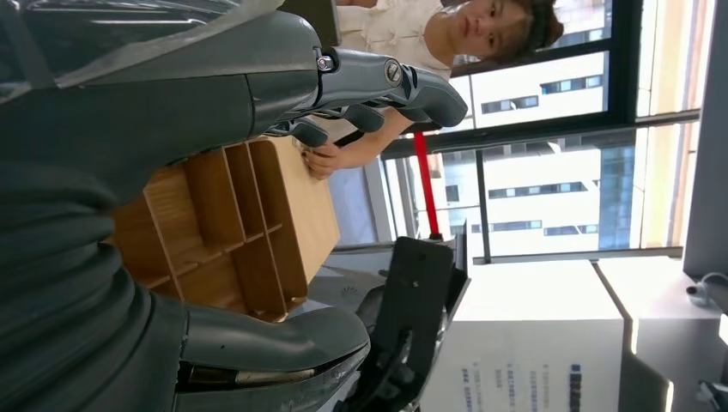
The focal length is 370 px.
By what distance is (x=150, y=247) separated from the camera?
281mm

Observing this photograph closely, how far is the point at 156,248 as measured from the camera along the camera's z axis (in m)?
0.280

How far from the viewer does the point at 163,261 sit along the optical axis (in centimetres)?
28.0

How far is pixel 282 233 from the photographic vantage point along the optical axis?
364mm

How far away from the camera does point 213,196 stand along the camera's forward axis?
331 mm

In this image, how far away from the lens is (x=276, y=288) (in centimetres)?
35.1

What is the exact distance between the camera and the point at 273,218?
36.1 cm
